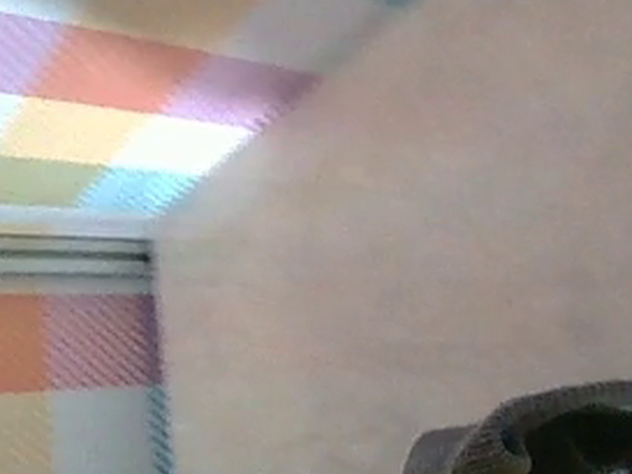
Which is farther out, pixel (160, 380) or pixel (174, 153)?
Pixel (160, 380) is deeper.
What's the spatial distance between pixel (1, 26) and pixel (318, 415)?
Approximately 0.299m.
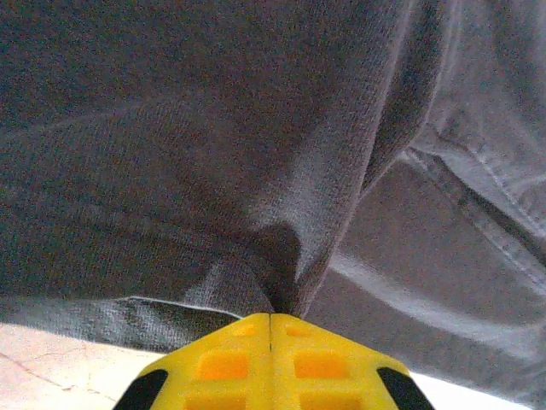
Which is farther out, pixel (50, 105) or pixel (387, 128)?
Pixel (387, 128) is deeper.
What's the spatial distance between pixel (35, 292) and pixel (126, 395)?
Approximately 0.065m.
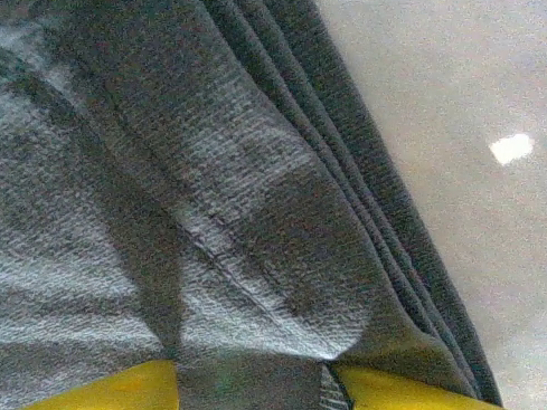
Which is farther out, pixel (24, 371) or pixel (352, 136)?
Pixel (24, 371) is deeper.
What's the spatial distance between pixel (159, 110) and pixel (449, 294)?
Approximately 0.056m.
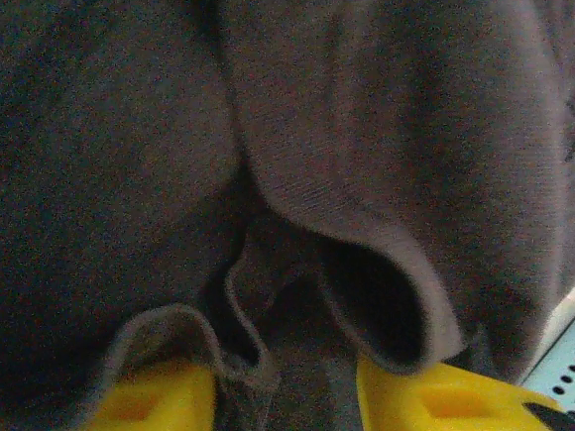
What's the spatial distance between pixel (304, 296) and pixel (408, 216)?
Approximately 0.029m.
